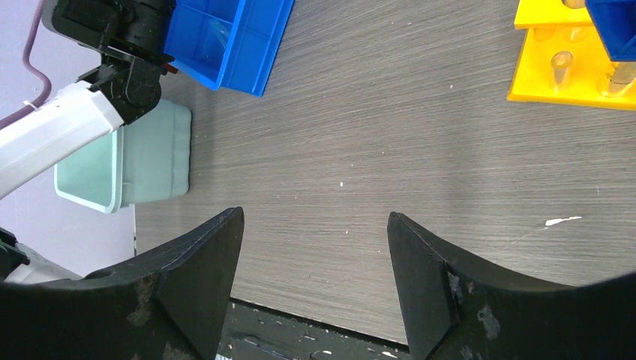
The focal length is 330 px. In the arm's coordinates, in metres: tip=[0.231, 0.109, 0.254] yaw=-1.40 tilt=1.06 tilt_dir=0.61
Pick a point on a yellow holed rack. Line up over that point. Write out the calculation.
Yellow holed rack: pixel (566, 73)
Going straight down, the gripper lands at: (455, 202)
Gap right in the picture ≈ 0.097 m
Gap up in the picture ≈ 0.101 m
Picture right, in the arm's axes = (cos(yaw), sin(yaw)) = (cos(-1.40), sin(-1.40)) = (0.170, -0.985)
Picture up, in the arm's axes = (-sin(yaw), cos(yaw)) = (0.985, 0.170)
Move = gap right * picture right + gap up * picture up = 0.097 * (0.170, -0.985) + 0.101 * (0.985, 0.170) = (0.116, -0.078) m
Goal = tip + move = (0.231, 0.109) + (0.116, -0.078) = (0.347, 0.031) m
Length of the move = sqrt(0.116^2 + (-0.078)^2) = 0.140 m
Lined up before moving (within 0.02 m)? 0.140 >= 0.02, so no
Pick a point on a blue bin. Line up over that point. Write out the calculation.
Blue bin: pixel (244, 40)
Going straight down, the gripper lands at: (455, 202)
Gap right in the picture ≈ -0.249 m
Gap up in the picture ≈ 0.214 m
Picture right, in the arm's axes = (cos(yaw), sin(yaw)) = (cos(-1.40), sin(-1.40)) = (0.170, -0.985)
Picture up, in the arm's axes = (-sin(yaw), cos(yaw)) = (0.985, 0.170)
Move = gap right * picture right + gap up * picture up = -0.249 * (0.170, -0.985) + 0.214 * (0.985, 0.170) = (0.168, 0.282) m
Goal = tip + move = (0.231, 0.109) + (0.168, 0.282) = (0.399, 0.391) m
Length of the move = sqrt(0.168^2 + 0.282^2) = 0.328 m
Lined up before moving (within 0.02 m)? 0.328 >= 0.02, so no
